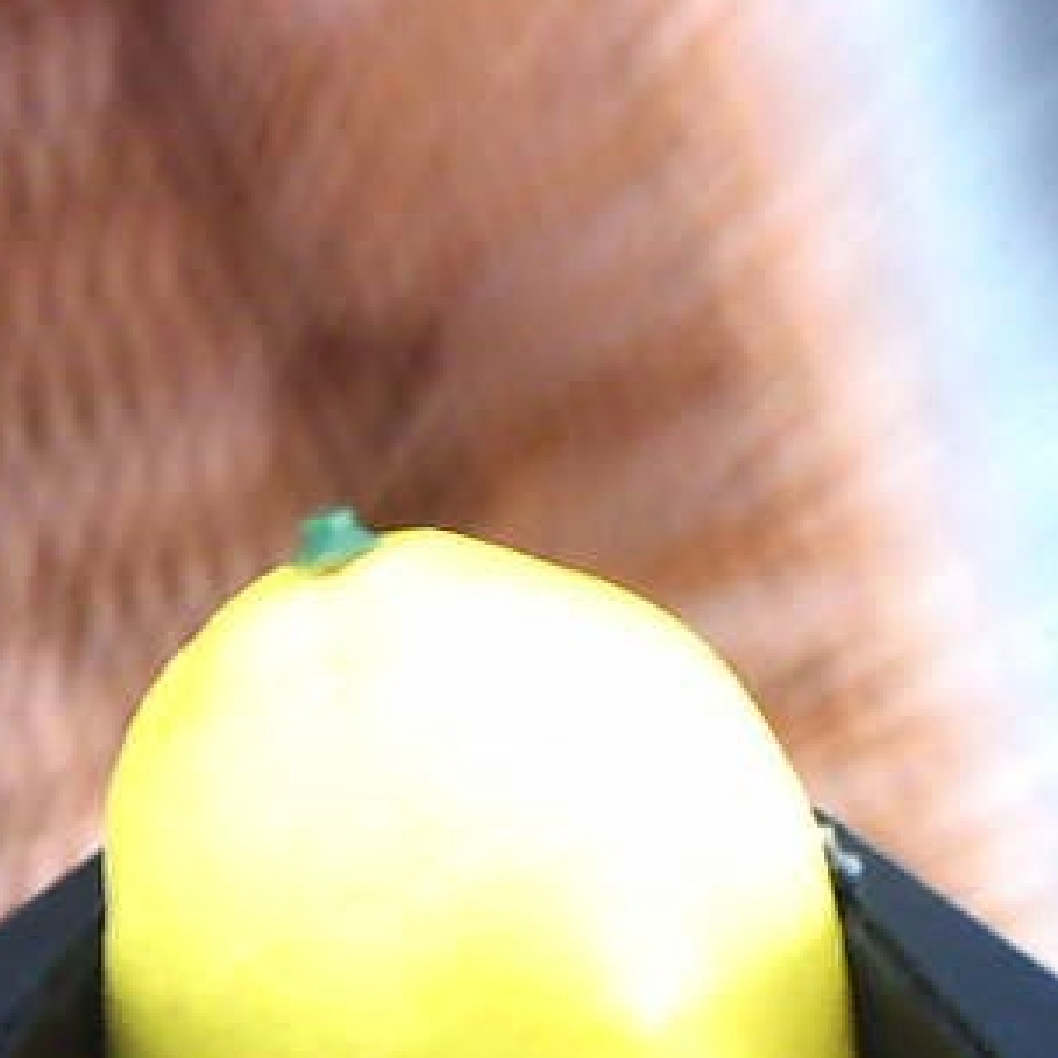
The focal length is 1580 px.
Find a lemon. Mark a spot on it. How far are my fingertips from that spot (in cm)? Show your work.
Where the fingertips would meet: at (482, 870), depth ≈ 13.3 cm
Lemon: at (483, 1021), depth ≈ 9.2 cm
Forward = object depth − fingertip depth = 9.2 − 13.3 = -4.1 cm
Right of the fingertips ≈ 0.0 cm
Down from the fingertips ≈ 0.0 cm
Straight-line distance = √(forward² + right² + down²) = √((-4.1)² + 0.0² + 0.0²) = 4.1 cm
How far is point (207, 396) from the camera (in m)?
0.199
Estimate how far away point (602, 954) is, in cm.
9.3
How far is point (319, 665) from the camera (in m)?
0.102
